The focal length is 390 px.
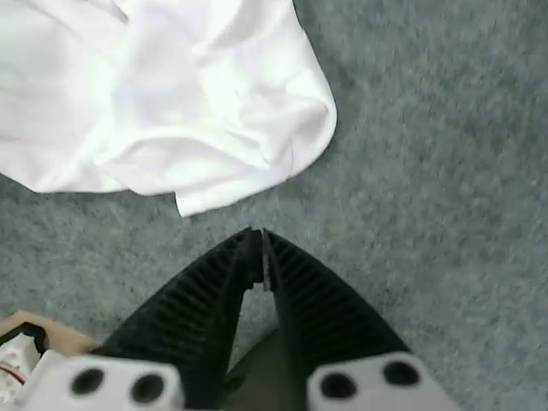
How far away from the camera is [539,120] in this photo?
246mm

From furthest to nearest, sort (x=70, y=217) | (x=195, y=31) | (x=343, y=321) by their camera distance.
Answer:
(x=70, y=217) > (x=195, y=31) > (x=343, y=321)

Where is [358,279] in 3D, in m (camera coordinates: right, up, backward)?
(0.064, -0.057, -0.279)

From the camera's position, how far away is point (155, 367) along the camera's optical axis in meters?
0.077

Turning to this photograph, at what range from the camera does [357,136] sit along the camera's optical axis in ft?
0.790

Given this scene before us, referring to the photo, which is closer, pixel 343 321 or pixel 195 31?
pixel 343 321

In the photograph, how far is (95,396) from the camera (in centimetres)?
7.1

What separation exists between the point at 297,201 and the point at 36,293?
0.189 meters

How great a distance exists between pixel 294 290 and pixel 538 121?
22.8 centimetres

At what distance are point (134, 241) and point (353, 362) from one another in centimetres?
20.8

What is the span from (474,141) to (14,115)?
0.915ft

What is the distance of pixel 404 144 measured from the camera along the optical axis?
0.802 ft

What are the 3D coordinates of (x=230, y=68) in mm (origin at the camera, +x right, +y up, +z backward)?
(-22, 75, -223)

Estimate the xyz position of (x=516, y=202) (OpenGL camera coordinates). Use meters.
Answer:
(0.168, -0.002, -0.265)

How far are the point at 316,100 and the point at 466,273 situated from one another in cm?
16.9

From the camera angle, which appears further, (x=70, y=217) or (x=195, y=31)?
(x=70, y=217)

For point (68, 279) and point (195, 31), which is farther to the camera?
point (68, 279)

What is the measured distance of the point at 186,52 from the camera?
22.0 cm

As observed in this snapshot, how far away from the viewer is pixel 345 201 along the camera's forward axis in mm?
256

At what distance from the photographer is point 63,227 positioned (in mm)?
252

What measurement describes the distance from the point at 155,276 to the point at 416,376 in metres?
0.221

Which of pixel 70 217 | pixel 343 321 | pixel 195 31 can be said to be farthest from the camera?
pixel 70 217

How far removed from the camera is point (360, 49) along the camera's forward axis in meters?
0.224
